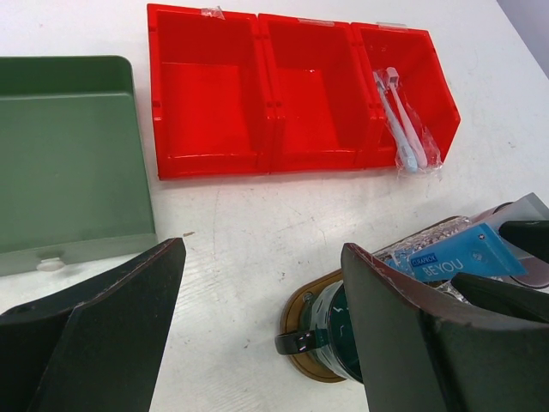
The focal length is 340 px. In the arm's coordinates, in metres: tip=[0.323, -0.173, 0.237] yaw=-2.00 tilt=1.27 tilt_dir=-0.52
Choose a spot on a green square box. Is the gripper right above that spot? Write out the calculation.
Green square box: pixel (75, 201)
Where the gripper would land: (213, 300)
Offset right in the picture ~ -0.148 m
Offset up in the picture ~ 0.093 m
Picture right, in the arm's axes = (cos(yaw), sin(yaw)) = (cos(-2.00), sin(-2.00)) = (-0.416, -0.909)
Picture up, in the arm's axes = (-sin(yaw), cos(yaw)) = (0.909, -0.416)
Move = offset right * picture right + offset up * picture up = -0.148 * (-0.416, -0.909) + 0.093 * (0.909, -0.416) = (0.146, 0.096) m
New position = tip + move = (0.323, -0.173) + (0.146, 0.096) = (0.469, -0.077) m
Length of the move = sqrt(0.146**2 + 0.096**2) = 0.175 m
Lined up (within 0.02 m)? 0.175 >= 0.02, so no
